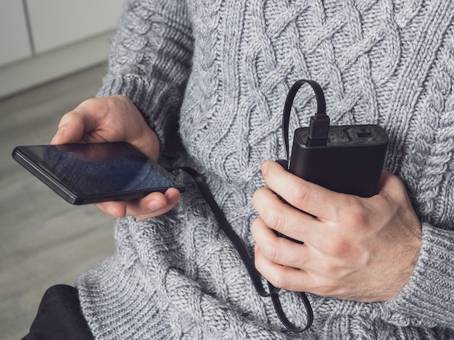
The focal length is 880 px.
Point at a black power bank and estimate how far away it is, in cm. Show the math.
Pixel: (342, 159)
Edges: (290, 159), (384, 158)
Span in the image = √((384 − 290)² + (159 − 158)²) = 94 px
Physical span ≈ 7.2 cm
Depth = focal length × physical span / span in the image = 880 × 7.2 / 94 = 67.4 cm
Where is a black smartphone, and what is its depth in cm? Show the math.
Pixel: (95, 171)
Edges: (14, 158), (183, 185)
Span in the image = √((183 − 14)² + (185 − 158)²) = 171 px
Physical span ≈ 15.0 cm
Depth = focal length × physical span / span in the image = 880 × 15.0 / 171 = 77.2 cm
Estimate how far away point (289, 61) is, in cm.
73.3
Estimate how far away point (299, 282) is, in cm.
70.7
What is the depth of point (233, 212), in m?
0.80
